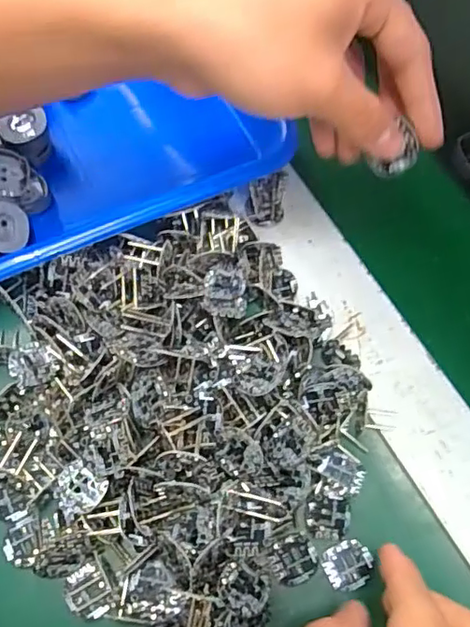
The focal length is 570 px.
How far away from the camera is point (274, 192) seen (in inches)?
13.85

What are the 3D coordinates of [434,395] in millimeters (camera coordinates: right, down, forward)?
(109, 45, 308)

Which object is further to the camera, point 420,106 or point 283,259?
point 283,259

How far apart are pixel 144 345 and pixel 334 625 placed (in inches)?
6.03

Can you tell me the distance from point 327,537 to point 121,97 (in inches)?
11.76

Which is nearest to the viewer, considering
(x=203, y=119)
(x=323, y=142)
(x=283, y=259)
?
(x=323, y=142)

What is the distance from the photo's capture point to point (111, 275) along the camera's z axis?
301mm

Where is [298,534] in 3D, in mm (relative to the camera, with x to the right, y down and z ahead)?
(32, 110, 275)

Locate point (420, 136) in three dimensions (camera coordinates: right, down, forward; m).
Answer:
(0.090, -0.085, 0.284)

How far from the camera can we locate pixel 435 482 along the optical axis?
0.288 metres

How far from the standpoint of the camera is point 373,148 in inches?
11.04

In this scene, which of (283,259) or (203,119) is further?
(203,119)

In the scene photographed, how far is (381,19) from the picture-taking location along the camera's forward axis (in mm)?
252

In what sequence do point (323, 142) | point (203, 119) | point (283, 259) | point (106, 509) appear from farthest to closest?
1. point (203, 119)
2. point (283, 259)
3. point (323, 142)
4. point (106, 509)

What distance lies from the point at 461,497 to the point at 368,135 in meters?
0.186

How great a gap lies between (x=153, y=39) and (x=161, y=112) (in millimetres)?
151

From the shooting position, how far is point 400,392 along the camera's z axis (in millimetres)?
308

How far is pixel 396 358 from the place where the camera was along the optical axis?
317mm

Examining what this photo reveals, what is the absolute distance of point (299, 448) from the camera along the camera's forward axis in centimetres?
26.5

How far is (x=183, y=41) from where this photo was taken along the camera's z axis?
234 mm

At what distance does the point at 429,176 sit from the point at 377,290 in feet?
0.359

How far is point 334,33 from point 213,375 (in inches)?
6.23

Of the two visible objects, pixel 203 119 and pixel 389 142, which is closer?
pixel 389 142
